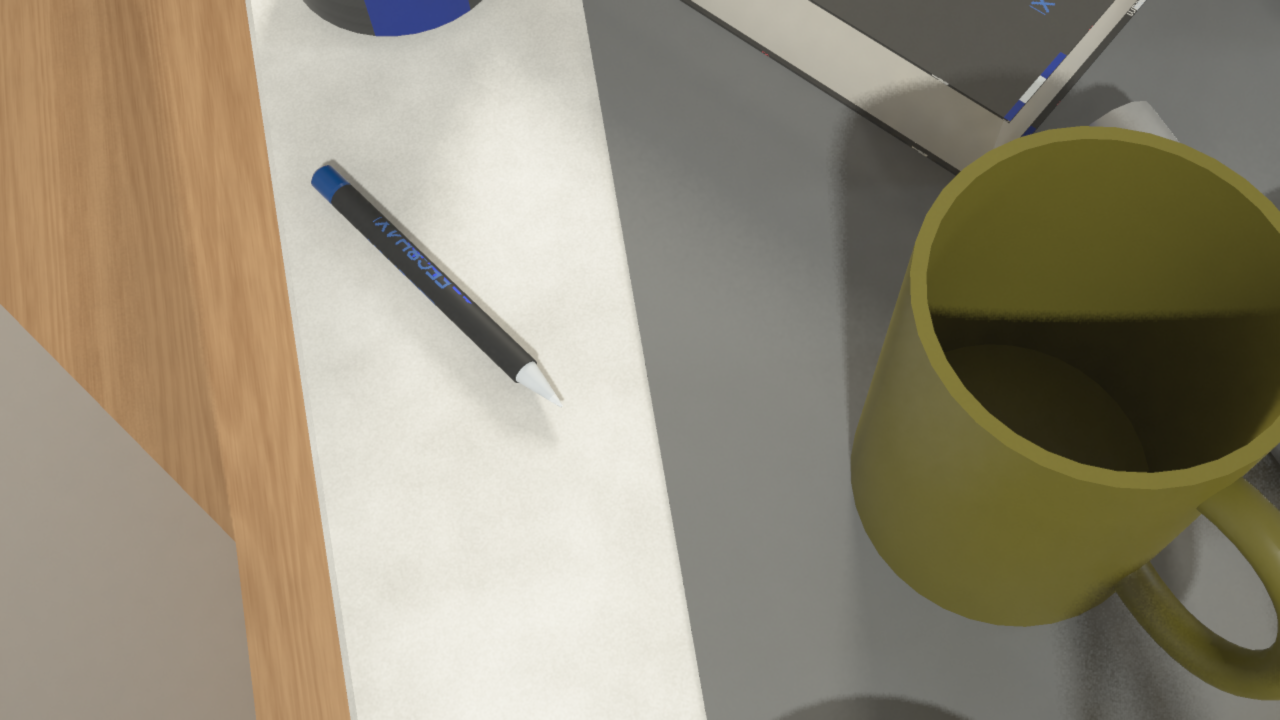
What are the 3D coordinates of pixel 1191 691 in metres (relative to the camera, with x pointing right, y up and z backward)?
(0.127, -0.076, -0.306)

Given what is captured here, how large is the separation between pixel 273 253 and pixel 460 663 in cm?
112.7

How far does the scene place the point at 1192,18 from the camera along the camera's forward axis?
1.275 ft

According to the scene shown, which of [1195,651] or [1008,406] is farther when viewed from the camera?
[1008,406]

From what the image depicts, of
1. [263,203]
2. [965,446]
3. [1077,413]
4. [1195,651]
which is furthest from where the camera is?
[263,203]

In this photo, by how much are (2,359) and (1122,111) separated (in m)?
0.681

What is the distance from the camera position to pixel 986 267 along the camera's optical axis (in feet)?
0.989

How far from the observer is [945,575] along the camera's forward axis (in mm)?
298

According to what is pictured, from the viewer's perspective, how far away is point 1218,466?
0.752 feet

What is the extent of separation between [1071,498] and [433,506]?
0.160 m

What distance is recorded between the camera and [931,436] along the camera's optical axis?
25.4 cm

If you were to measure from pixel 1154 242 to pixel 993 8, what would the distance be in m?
0.098

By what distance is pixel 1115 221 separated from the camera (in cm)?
28.2

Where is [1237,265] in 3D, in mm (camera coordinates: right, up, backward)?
(119, 19, -264)

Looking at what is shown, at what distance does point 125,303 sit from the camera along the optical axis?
1.355 metres

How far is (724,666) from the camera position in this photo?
311 mm

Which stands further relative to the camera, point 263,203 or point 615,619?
point 263,203
